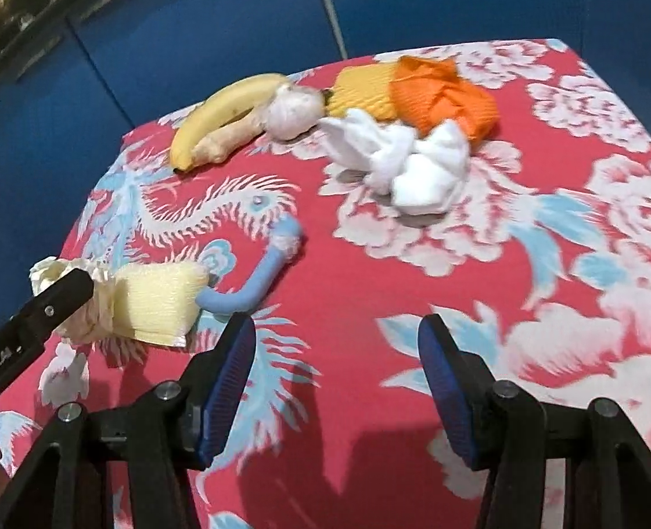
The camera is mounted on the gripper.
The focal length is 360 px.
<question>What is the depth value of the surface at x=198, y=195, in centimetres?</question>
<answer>28.1 cm.</answer>
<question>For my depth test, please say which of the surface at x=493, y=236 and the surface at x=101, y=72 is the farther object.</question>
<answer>The surface at x=101, y=72.</answer>
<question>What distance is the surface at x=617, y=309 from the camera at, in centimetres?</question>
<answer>13.2 cm.</answer>
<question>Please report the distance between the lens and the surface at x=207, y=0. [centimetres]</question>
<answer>38.0 cm.</answer>
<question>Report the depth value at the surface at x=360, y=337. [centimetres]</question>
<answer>17.1 cm.</answer>
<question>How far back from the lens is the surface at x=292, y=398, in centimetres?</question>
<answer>16.4 cm.</answer>
